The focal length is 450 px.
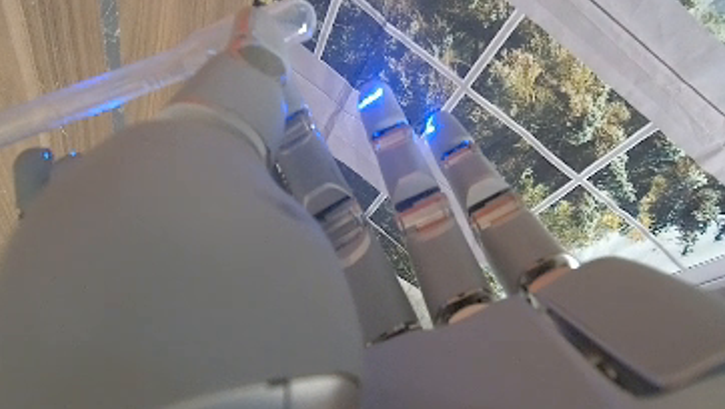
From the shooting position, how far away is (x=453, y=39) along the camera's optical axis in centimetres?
55.5

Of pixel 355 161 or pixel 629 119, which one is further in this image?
pixel 355 161

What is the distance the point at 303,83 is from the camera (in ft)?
2.38

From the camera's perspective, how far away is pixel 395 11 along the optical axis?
22.42 inches

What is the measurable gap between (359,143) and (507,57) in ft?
0.95

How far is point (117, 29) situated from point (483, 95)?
41.2 cm

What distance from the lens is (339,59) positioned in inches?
25.97

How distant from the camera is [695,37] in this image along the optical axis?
42.9 centimetres

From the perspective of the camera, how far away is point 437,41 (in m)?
0.57

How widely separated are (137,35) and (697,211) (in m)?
0.66

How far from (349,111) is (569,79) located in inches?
12.91

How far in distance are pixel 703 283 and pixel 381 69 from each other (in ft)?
1.74

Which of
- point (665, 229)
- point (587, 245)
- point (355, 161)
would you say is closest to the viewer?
point (665, 229)

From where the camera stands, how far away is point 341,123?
0.74 metres

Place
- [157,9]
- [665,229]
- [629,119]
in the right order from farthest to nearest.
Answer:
[665,229] → [629,119] → [157,9]

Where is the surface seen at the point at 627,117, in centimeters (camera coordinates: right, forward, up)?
(30.9, 51.2, 9.2)

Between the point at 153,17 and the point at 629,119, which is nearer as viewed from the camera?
the point at 153,17

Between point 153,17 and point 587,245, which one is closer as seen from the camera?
point 153,17

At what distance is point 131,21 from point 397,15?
299mm

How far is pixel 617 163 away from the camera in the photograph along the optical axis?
0.55 metres

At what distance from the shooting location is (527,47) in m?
0.52

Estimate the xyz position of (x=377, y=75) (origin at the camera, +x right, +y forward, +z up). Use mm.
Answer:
(23, 646, 167)

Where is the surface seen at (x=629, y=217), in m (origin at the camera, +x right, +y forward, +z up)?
(0.366, 0.595, -0.017)
